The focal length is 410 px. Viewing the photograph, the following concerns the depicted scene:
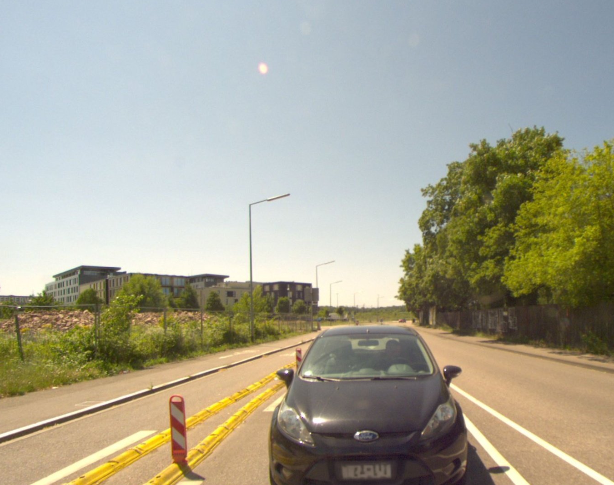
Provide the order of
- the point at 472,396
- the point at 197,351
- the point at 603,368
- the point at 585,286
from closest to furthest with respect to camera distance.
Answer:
the point at 472,396
the point at 603,368
the point at 585,286
the point at 197,351

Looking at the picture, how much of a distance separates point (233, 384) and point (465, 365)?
7657mm

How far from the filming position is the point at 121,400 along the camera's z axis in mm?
9035

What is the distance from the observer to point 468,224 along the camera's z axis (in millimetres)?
28544

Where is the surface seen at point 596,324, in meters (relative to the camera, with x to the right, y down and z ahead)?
(11.57, 3.09, 14.55)

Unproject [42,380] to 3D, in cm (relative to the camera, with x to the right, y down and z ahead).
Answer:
(-609, 332, 1051)

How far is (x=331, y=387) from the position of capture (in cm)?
497

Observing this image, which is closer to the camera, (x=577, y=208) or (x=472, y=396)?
(x=472, y=396)

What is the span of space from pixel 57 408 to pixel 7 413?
2.32ft

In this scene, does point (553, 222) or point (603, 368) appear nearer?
point (603, 368)

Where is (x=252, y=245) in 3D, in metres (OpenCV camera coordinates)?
(-2.96, 0.30, 25.65)

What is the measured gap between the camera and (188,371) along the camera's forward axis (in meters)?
13.5

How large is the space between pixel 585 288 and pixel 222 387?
12.5m

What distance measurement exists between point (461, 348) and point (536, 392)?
12.9 metres

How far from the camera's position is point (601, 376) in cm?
1031

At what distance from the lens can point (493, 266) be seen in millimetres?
20415

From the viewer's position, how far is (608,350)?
43.1ft

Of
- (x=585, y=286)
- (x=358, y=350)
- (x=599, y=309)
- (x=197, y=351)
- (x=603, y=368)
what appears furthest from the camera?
(x=197, y=351)

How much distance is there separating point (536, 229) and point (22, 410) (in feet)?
64.7

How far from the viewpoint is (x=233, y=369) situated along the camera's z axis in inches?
563

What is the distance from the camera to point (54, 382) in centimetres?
1042

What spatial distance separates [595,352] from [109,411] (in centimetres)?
1567

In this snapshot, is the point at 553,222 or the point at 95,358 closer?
the point at 95,358
